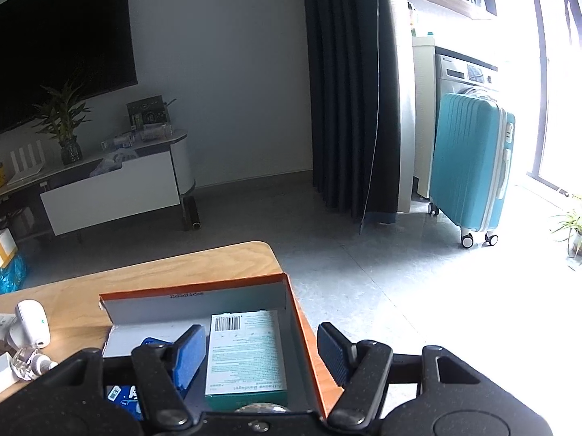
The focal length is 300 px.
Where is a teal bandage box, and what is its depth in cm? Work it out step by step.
Pixel: (245, 367)
Endpoints: (207, 363), (282, 357)
Span in the image = √((282 − 207)² + (363 − 357)²) = 75 px
Actual span ≈ 6.4 cm
Depth = focal length × actual span / span in the image = 300 × 6.4 / 75 = 25.6 cm
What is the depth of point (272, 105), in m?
1.394
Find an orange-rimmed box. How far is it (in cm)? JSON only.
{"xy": [162, 314], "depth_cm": 33.0}
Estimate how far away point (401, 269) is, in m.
0.975
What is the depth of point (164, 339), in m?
0.312
